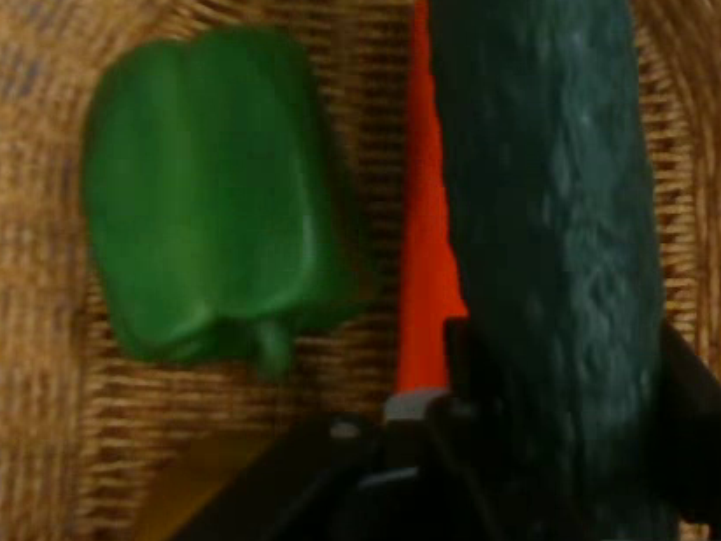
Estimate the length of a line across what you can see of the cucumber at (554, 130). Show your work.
Actual size ≈ 2.8 cm
Endpoints: (444, 141), (640, 122)
Apparent size = √((640 − 444)² + (141 − 122)²) = 197 px
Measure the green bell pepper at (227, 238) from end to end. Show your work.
Actual size ≈ 9.0 cm
Endpoints: (183, 40), (256, 368)
Apparent size = √((256 − 183)² + (368 − 40)²) = 336 px
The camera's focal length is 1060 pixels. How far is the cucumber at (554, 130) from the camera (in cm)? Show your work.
Depth = focal length × actual size ÷ apparent size = 1060 × 2.8 ÷ 197 = 15.1 cm
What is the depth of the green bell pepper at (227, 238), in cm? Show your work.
Depth = focal length × actual size ÷ apparent size = 1060 × 9.0 ÷ 336 = 28.4 cm
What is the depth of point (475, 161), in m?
0.146
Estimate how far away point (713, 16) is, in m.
0.283
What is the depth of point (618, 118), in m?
0.146
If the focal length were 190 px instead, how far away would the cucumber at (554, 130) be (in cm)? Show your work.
Depth = focal length × actual size ÷ apparent size = 190 × 2.8 ÷ 197 = 2.7 cm
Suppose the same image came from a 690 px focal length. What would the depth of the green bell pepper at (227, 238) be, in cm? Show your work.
Depth = focal length × actual size ÷ apparent size = 690 × 9.0 ÷ 336 = 18.5 cm
